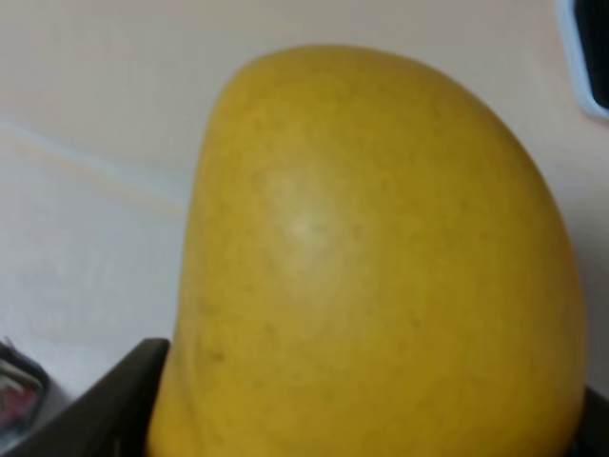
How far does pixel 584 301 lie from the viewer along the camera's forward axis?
263mm

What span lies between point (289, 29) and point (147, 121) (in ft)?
0.256

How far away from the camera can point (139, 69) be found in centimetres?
26.7

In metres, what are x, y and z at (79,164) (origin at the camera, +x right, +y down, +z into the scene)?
(-0.109, -0.031, 0.282)

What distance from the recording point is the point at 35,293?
302 mm

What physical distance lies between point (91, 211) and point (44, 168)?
3.1 cm

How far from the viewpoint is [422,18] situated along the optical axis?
0.245m

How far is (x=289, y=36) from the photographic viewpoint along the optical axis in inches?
10.01

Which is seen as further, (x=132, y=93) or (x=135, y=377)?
(x=132, y=93)

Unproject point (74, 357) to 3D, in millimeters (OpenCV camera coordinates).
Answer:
(-122, 68, 308)

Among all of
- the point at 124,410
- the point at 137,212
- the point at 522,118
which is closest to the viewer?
the point at 124,410

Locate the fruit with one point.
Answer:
(371,268)

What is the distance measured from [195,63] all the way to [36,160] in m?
0.093

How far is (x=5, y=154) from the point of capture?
0.936ft

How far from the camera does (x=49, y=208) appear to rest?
28.9 cm

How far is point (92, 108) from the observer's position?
0.274 meters

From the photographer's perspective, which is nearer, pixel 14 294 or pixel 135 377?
pixel 135 377
